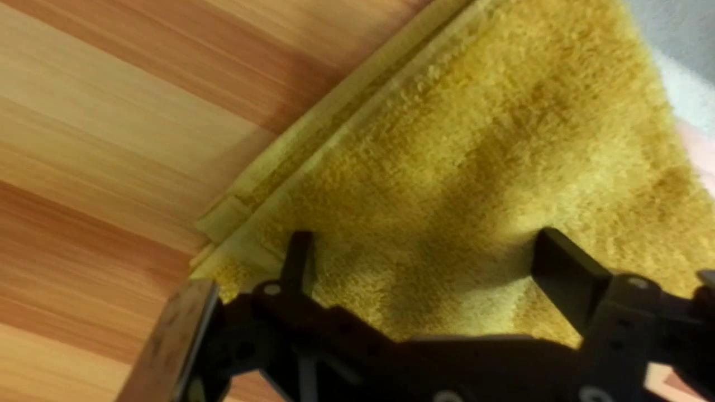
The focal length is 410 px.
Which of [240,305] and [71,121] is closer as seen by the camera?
[240,305]

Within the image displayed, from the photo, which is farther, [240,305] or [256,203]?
[256,203]

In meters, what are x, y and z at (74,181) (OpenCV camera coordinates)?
(-0.103, -0.008, 0.150)

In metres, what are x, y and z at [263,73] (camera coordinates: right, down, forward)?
(-0.033, -0.045, 0.144)

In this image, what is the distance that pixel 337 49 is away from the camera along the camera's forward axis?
14.3 centimetres

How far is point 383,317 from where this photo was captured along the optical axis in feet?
0.55

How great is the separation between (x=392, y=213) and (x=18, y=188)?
0.14 metres

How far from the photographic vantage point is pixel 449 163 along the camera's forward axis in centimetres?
15.1

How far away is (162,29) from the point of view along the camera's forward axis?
13.7cm

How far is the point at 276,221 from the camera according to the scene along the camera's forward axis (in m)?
0.15

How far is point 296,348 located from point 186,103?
3.77 inches

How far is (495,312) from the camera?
6.82 inches

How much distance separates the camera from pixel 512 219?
15.8 centimetres

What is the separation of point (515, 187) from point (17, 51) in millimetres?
178

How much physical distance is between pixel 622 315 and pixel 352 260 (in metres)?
0.09

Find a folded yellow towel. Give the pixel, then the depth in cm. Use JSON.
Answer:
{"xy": [475, 139], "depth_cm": 15.0}

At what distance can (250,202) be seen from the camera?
15.1 cm
